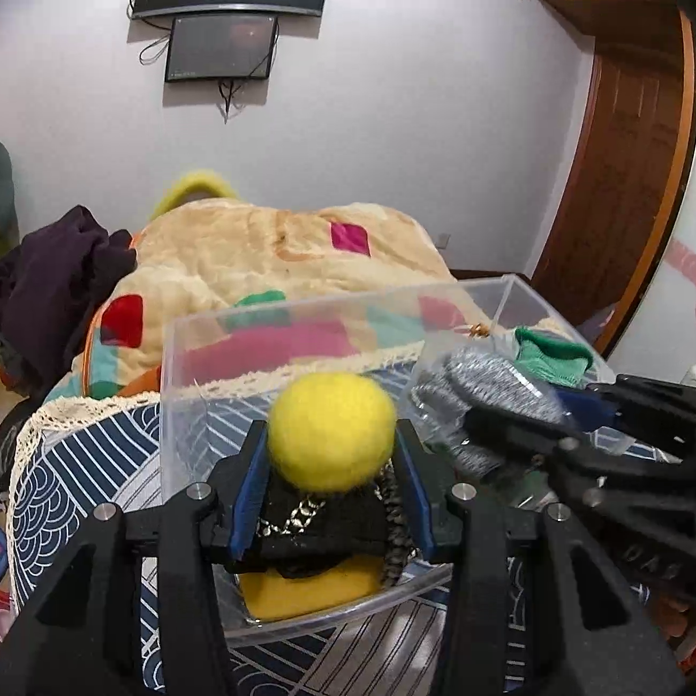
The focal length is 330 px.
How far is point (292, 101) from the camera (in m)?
1.07
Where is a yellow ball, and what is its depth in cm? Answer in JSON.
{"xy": [332, 424], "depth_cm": 10.4}
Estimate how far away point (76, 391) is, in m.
0.36
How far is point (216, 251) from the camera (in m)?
0.56
